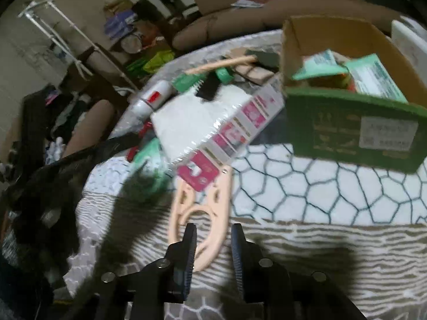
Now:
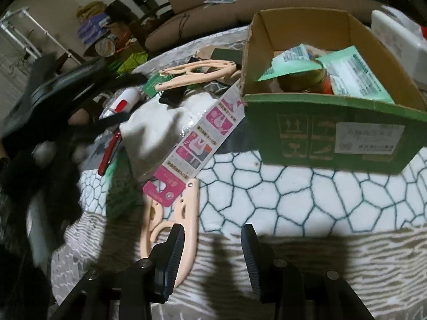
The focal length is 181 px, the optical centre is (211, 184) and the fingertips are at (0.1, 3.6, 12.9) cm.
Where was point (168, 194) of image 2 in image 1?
[202, 179]
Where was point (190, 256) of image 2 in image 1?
[220, 239]
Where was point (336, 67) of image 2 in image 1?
[360, 72]
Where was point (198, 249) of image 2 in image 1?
[228, 232]
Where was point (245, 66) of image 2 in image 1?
[282, 65]
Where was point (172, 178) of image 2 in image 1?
[207, 163]
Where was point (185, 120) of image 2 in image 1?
[220, 113]
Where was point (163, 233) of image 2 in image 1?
[193, 217]
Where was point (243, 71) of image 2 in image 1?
[279, 70]
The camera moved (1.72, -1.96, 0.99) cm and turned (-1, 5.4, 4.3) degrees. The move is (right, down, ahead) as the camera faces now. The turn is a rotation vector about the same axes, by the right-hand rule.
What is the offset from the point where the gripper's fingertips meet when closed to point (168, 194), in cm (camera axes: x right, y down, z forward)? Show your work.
In image 1: (202, 179)
Lens distortion: small
Without the rotation = (202, 179) rotated by (1, -5.4, -4.3) degrees = (184, 177)
Disparity in y = 177 - 194 = -17 px
Pixels from centre = 177 - 184 = -7 px
Depth = (focal length * move down - pixels from centre * move ahead) / disparity = (181 * (-1.96) - (-7) * 0.99) / (-17) = (-354.76 - (-6.93)) / (-17) = -347.83 / (-17) = 20.5 cm
Right of the camera = (x - centre x) * depth / focal length = (168 - 211) * 20.5 / 181 = -4.9 cm
Down from the camera = (y - centre y) * depth / focal length = (194 - 184) * 20.5 / 181 = 1.1 cm
Offset = (right, down, depth) - fingertips = (-4.9, 1.1, 20.5) - (0.1, 3.6, 12.9) = (-5.0, -2.5, 7.6) cm
Is that point where the fingertips would close? no
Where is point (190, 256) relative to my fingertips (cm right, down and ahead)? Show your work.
In image 1: (220, 239)
Lens distortion: too large to triangulate
Estimated depth ≈ 17.2 cm
Right of the camera ≈ -2.1 cm
Down from the camera ≈ 7.3 cm
Offset = (right, down, depth) - fingertips = (-2.1, 7.3, 17.2) - (0.1, 3.6, 12.9) = (-2.2, 3.7, 4.3) cm
Is that point where the fingertips would close? no
